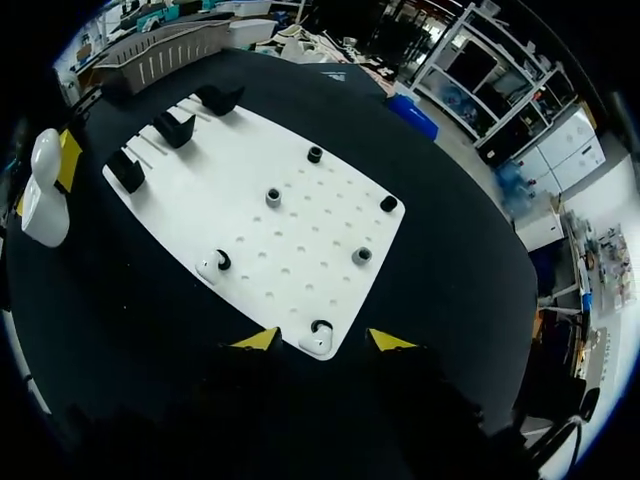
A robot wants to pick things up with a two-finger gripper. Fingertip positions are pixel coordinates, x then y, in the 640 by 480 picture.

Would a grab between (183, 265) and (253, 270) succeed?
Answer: Yes

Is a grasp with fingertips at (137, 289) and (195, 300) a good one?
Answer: No

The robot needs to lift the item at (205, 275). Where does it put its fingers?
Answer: [[191, 277], [242, 275]]

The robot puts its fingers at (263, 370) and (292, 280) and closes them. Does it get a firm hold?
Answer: No

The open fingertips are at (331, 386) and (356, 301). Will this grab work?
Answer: No

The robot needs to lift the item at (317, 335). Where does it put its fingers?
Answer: [[299, 314], [322, 362]]

